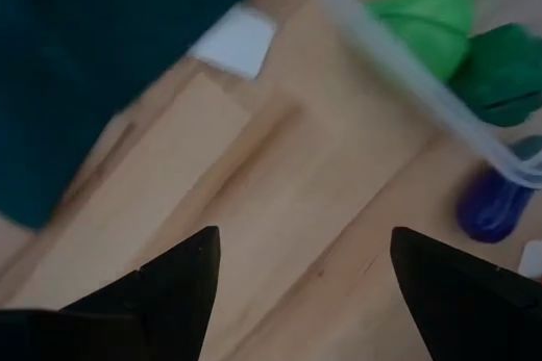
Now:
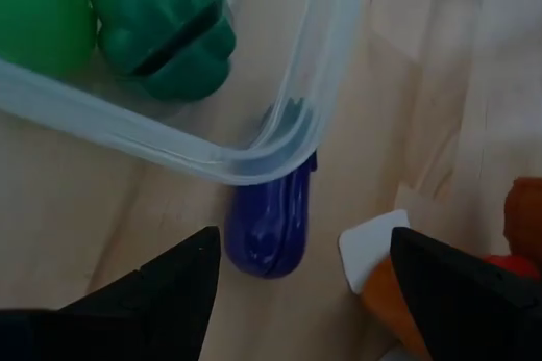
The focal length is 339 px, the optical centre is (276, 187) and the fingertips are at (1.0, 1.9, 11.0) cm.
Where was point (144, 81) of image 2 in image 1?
[482, 111]
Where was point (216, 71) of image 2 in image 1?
[521, 117]
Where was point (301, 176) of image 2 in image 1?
[527, 192]
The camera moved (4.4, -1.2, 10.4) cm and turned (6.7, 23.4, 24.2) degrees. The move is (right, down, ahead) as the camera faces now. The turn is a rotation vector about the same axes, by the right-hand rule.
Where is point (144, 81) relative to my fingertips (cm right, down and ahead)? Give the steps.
Match in image 1: (482, 111)
Lens distortion: small
With the camera's turn undone = (482, 111) rotated by (-6.7, -23.4, -24.2) degrees = (291, 118)
Disparity in x = 291 − 144 = 147 px
Pixels from centre = 291 − 276 = 15 px
Depth = (focal length × move right − pixels from centre × move ahead) / disparity = (339 × 4.4 − 15 × 10.4) / 147 = (1491.6 − 156) / 147 = 1335.6 / 147 = 9.1 cm
Right of the camera = (x − centre x) × depth / focal length = (144 − 276) × 9.1 / 339 = -3.5 cm
Down from the camera = (y − centre y) × depth / focal length = (81 − 187) × 9.1 / 339 = -2.8 cm
From the fingertips = (right, down, depth) − fingertips = (-3.5, -2.8, 9.1) − (1.0, 1.9, 11.0) = (-4.5, -4.7, -1.9) cm
Between the fingers? no
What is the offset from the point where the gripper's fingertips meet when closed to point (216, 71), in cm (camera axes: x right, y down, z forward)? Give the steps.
Match in image 1: (521, 117)
Lens distortion: small
With the camera's turn undone = (521, 117) rotated by (-6.7, -23.4, -24.2) degrees = (319, 113)
Disparity in x = 319 − 216 = 103 px
Pixels from centre = 319 − 276 = 43 px
Depth = (focal length × move right − pixels from centre × move ahead) / disparity = (339 × 4.4 − 43 × 10.4) / 103 = (1491.6 − 447.2) / 103 = 1044.4 / 103 = 10.1 cm
Right of the camera = (x − centre x) × depth / focal length = (216 − 276) × 10.1 / 339 = -1.8 cm
Down from the camera = (y − centre y) × depth / focal length = (71 − 187) × 10.1 / 339 = -3.5 cm
From the fingertips = (right, down, depth) − fingertips = (-1.8, -3.5, 10.1) − (1.0, 1.9, 11.0) = (-2.8, -5.4, -0.9) cm
Between the fingers? no
